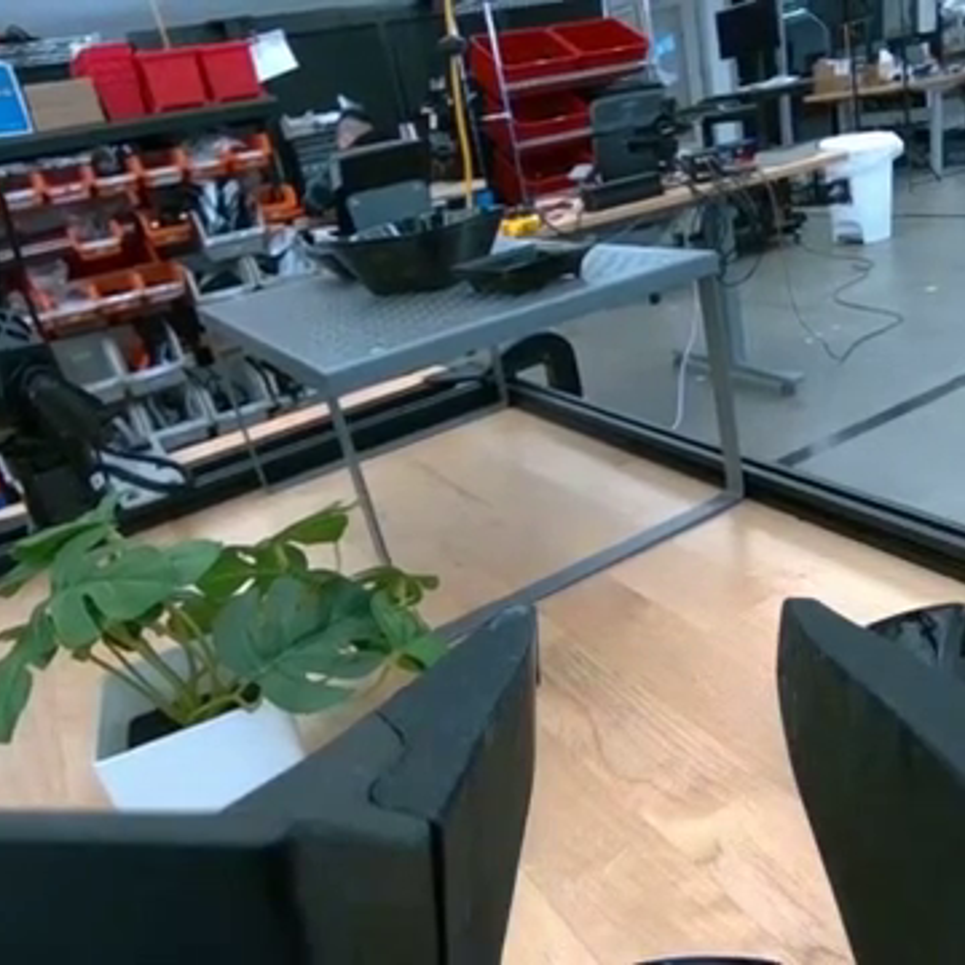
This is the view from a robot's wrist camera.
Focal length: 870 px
[request] Relative to the hand, does the green plant fall on the left or right? Answer in a sentence.
[reply] The side of the gripper that the green plant is on is the left.
[request] Relative to the hand, does the white pot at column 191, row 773 fall on the left or right? Answer in a sentence.
[reply] The side of the gripper that the white pot is on is the left.
[request] Tell me how much farther the gripper must advance to line up with the green plant. Answer in a sentence.
[reply] The axial distance from the jaws to the green plant is 169 millimetres.
[request] From the tips of the fingers, how far forward along the approach axis is the white pot? Answer in a sentence.
[reply] Along the gripper's pointing direction, the white pot lies ahead of the fingertips by 171 millimetres.
